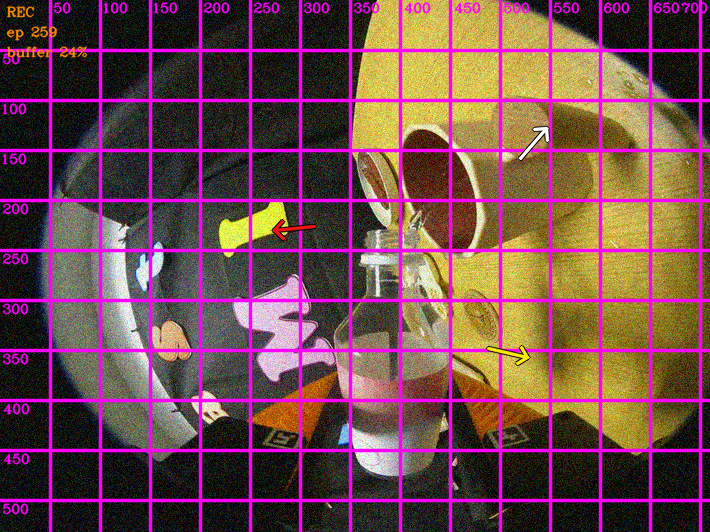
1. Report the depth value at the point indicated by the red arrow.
The point indicated by the red arrow sits about 33.4 in away.
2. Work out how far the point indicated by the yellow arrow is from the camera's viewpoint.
Around 8.8 in.
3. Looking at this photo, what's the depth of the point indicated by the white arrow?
Roughly 1.1 in.
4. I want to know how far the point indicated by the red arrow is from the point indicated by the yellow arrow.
33.5 in
